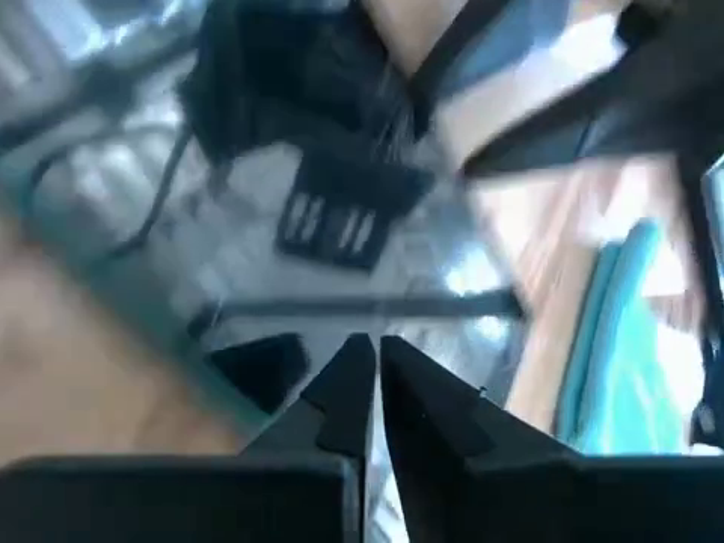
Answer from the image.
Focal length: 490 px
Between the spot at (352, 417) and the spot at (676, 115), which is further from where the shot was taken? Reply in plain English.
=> Probably the spot at (676, 115).
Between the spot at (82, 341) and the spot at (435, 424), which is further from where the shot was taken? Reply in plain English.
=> Probably the spot at (82, 341).
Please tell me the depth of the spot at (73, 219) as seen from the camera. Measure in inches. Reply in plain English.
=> 3.4 inches, roughly.
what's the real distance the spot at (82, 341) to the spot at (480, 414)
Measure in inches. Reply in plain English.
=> Roughly 2.8 inches.
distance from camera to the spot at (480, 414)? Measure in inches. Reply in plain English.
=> Looks like 2.7 inches.
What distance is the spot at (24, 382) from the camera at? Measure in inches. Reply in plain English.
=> About 3.2 inches from the camera.
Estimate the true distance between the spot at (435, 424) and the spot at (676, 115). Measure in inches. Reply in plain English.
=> It comes to 5.6 inches.
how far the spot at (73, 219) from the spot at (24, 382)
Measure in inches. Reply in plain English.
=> They're about 1.2 inches apart.
